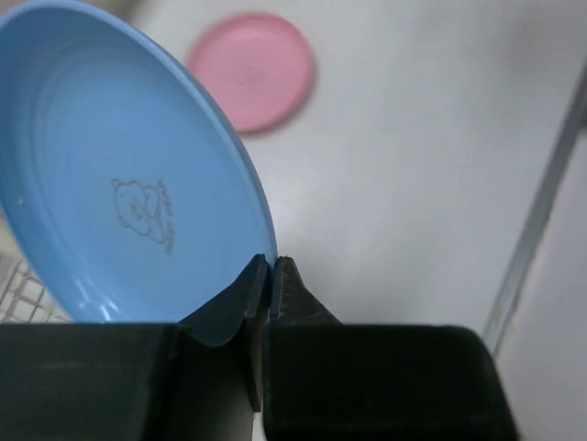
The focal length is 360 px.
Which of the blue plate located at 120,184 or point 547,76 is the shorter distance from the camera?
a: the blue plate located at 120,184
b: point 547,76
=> a: the blue plate located at 120,184
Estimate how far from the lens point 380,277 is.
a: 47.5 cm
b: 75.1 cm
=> a: 47.5 cm
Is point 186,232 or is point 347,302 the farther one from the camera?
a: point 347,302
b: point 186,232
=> a: point 347,302
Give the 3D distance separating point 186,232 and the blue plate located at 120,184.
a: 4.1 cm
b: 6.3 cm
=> a: 4.1 cm
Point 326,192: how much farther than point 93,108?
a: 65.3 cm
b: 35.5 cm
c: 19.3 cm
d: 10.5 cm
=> b: 35.5 cm
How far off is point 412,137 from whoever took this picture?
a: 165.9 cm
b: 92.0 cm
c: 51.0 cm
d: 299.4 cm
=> c: 51.0 cm
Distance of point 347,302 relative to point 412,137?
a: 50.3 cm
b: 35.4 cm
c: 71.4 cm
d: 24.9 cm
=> d: 24.9 cm
